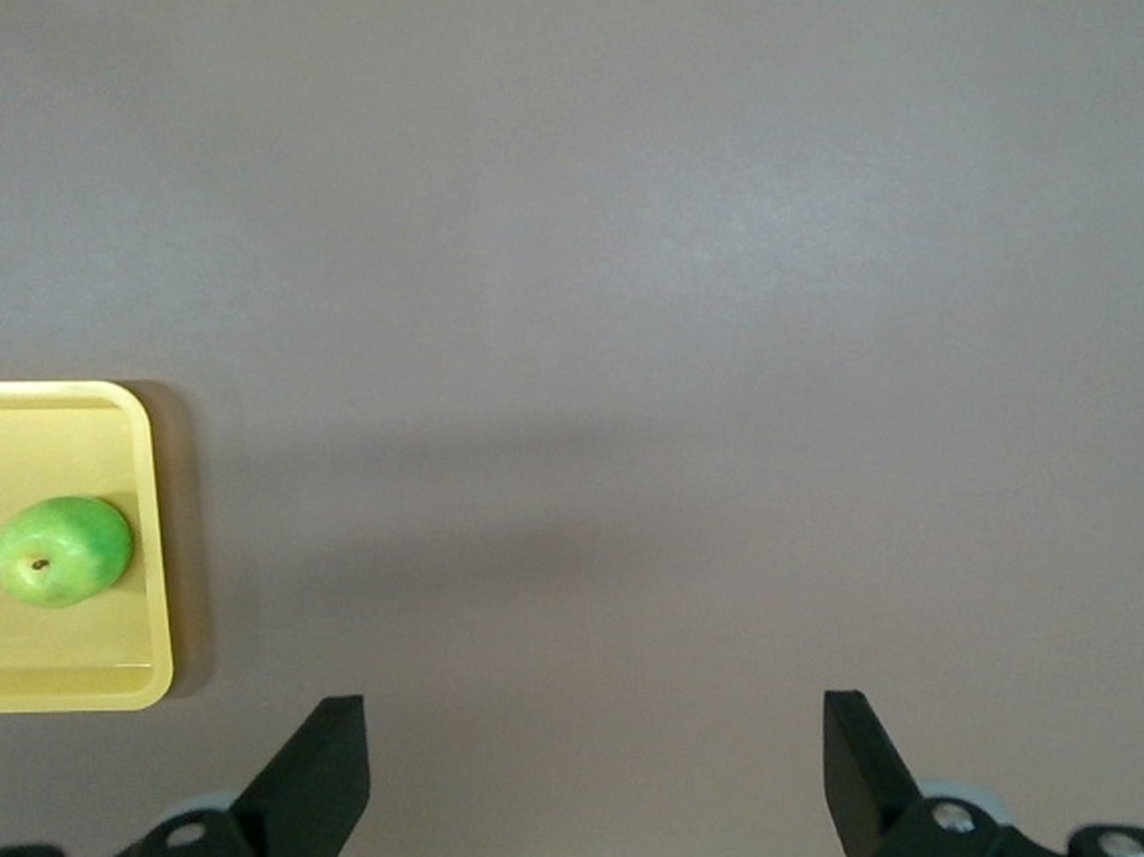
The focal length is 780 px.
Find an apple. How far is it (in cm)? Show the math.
Location: (65, 546)
Edges: (66, 496), (66, 605)
Size in pixels = 605 - 496 = 109 px
Actual size ~ 8.0 cm
Depth = focal length * actual size / size in pixels = 780 * 8.0 / 109 = 57.2 cm
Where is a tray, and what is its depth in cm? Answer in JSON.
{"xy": [73, 436], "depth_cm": 60.7}
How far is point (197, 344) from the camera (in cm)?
60.2
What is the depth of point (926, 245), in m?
0.593
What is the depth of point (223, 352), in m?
0.603
